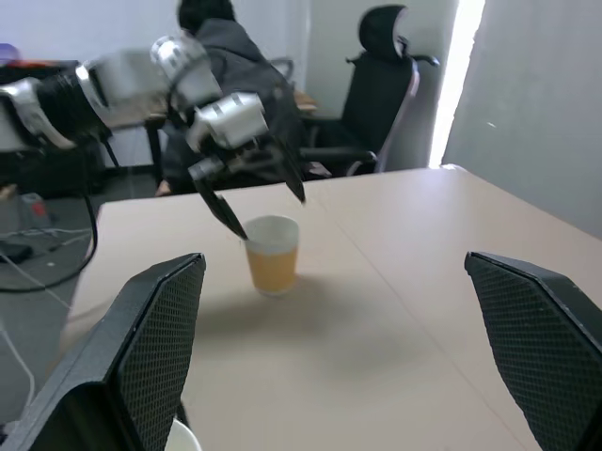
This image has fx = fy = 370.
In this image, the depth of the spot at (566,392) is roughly 7 centimetres.
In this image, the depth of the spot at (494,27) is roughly 103 centimetres.
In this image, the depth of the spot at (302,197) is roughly 42 centimetres.
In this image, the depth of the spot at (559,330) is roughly 7 centimetres.
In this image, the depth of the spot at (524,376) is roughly 8 centimetres.
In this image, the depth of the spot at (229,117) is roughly 32 centimetres.
